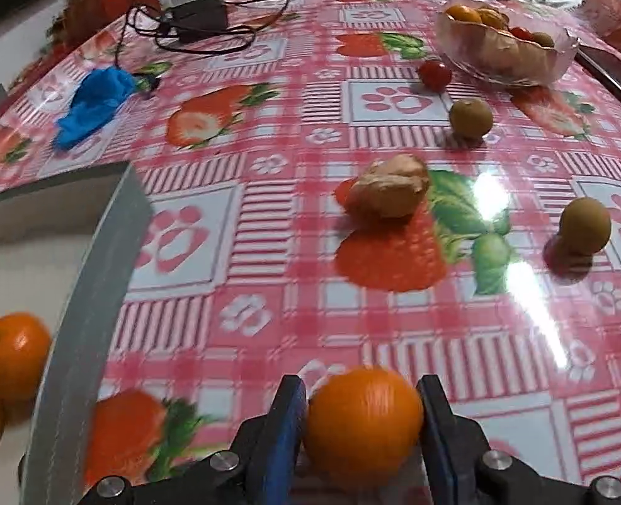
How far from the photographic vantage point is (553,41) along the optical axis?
0.255 meters

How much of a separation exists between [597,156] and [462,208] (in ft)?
0.397

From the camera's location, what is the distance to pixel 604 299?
0.129m

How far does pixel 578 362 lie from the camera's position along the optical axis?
0.114 m

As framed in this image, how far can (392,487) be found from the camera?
9.9cm

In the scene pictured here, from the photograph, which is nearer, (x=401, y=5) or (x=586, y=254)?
(x=586, y=254)

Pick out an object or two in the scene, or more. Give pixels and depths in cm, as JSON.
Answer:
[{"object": "blue cloth", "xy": [96, 103], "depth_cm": 29.6}, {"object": "husked fruit", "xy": [390, 185], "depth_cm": 15.3}, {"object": "grey tray", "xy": [82, 302], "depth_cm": 12.7}, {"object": "red tomato", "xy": [435, 74], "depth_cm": 24.2}]

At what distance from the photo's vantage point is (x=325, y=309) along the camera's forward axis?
0.144m

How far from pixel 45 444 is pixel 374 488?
0.107m

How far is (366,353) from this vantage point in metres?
0.130

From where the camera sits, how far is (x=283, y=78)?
0.918 feet

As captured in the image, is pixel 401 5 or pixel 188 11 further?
pixel 401 5

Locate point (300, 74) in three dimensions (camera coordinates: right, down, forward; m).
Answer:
(-0.011, -0.141, 0.283)

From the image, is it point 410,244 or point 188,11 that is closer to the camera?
point 410,244

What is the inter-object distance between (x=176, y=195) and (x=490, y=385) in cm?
17.8

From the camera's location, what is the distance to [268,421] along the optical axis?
88 mm

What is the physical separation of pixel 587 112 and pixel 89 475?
0.373 metres

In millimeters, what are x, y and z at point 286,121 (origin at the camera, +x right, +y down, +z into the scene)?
(-16, -82, 235)
